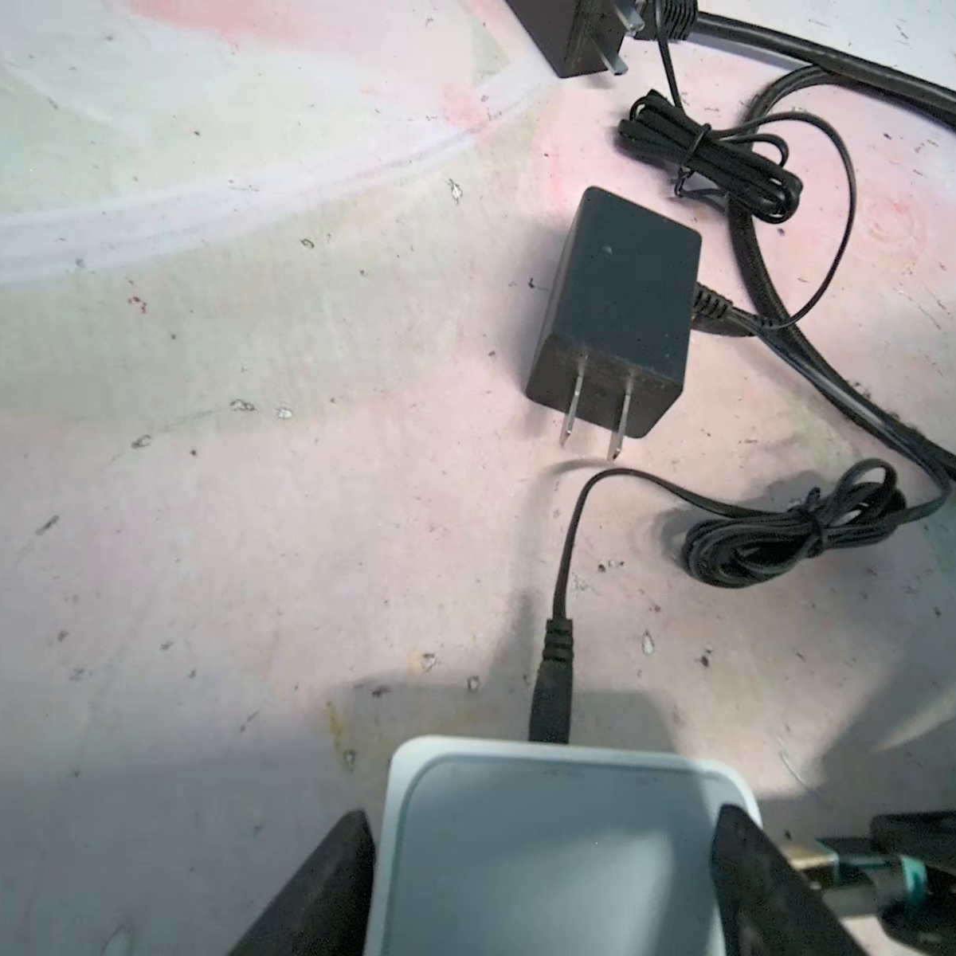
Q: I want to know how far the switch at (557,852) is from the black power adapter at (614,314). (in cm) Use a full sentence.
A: In the real scene, the switch at (557,852) and the black power adapter at (614,314) are separated by 10.6 cm, point to point.
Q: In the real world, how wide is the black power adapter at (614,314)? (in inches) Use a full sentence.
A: To fit around the black power adapter at (614,314), the fingers should spread 1.4 in.
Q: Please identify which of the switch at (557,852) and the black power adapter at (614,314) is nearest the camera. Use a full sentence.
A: From the camera's viewpoint, the closer of the switch at (557,852) and the black power adapter at (614,314) is the switch.
